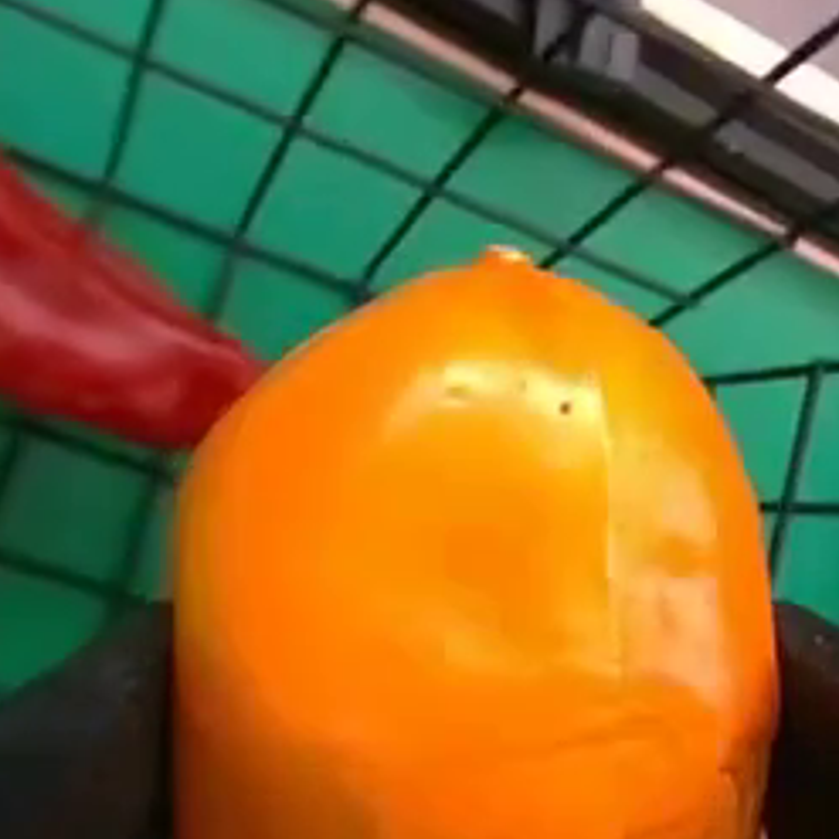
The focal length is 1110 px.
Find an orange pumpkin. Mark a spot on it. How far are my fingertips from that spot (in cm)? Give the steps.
Where the fingertips would meet: at (492, 667), depth ≈ 10.9 cm
Orange pumpkin: at (477, 704), depth ≈ 8.4 cm
Ahead = object depth - fingertip depth = 8.4 - 10.9 = -2.5 cm
Right of the fingertips ≈ -0.4 cm
Down from the fingertips ≈ -0.1 cm
Total distance = sqrt(ahead^2 + right^2 + down^2) = sqrt((-2.5)^2 + (-0.4)^2 + (-0.1)^2) = 2.5 cm
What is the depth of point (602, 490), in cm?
8.8
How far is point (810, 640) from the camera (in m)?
0.095
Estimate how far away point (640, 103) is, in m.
0.257
